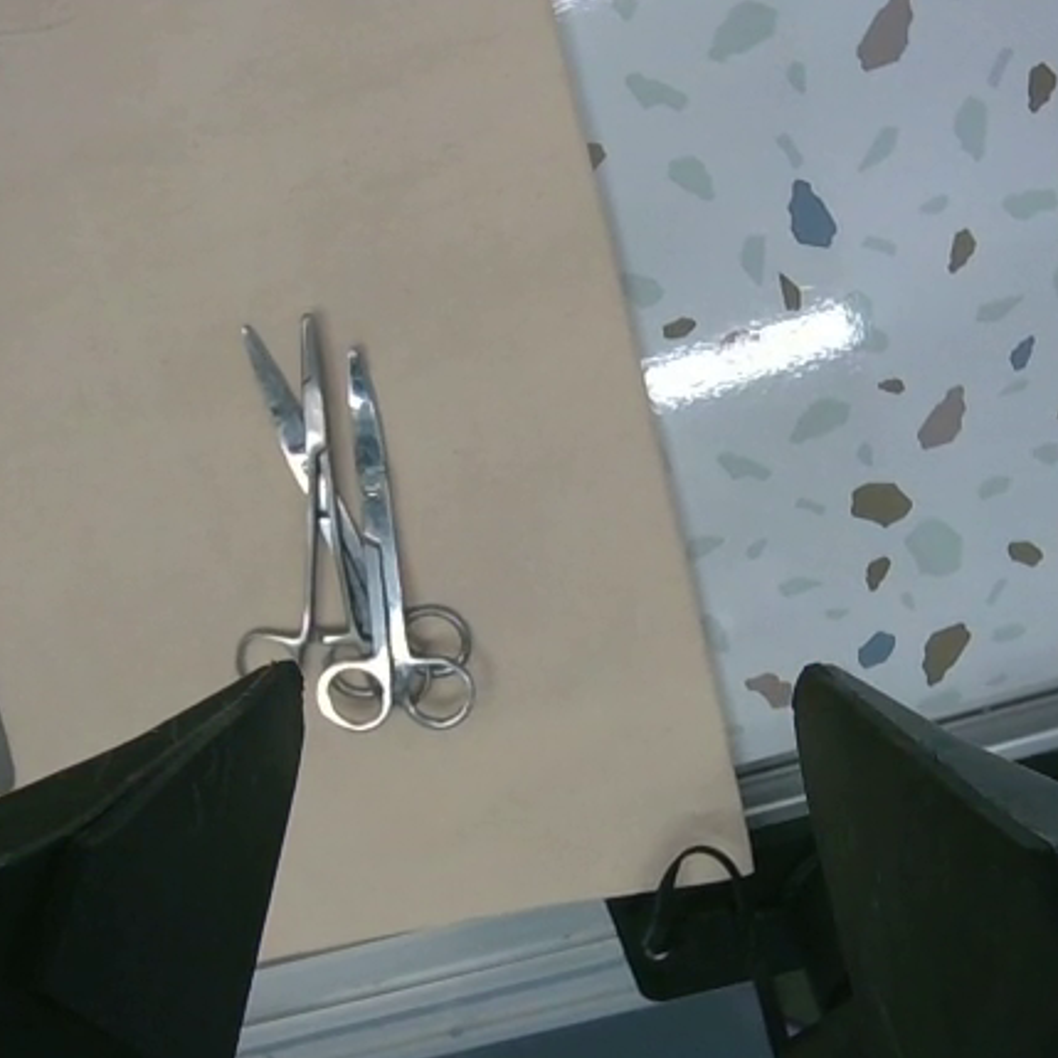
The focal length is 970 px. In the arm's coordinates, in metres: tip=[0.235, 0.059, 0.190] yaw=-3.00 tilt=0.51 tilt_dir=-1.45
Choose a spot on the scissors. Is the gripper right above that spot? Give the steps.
Scissors: at (385, 667)
Spot straight below the gripper: (549, 429)
Gap right in the picture ≈ -0.060 m
Gap up in the picture ≈ -0.085 m
Picture right, in the arm's axes = (cos(yaw), sin(yaw)) = (cos(-3.00), sin(-3.00)) = (-0.990, -0.141)
Picture up, in the arm's axes = (-sin(yaw), cos(yaw)) = (0.141, -0.990)
Move = gap right · picture right + gap up · picture up = -0.060 · (-0.990, -0.141) + (-0.085) · (0.141, -0.990) = (0.047, 0.093) m
Goal = tip + move = (0.235, 0.059) + (0.047, 0.093) = (0.282, 0.152) m
Length of the move = √(0.047² + 0.093²) = 0.104 m
Lined up (within 0.02 m)? 0.104 ≥ 0.02, so no
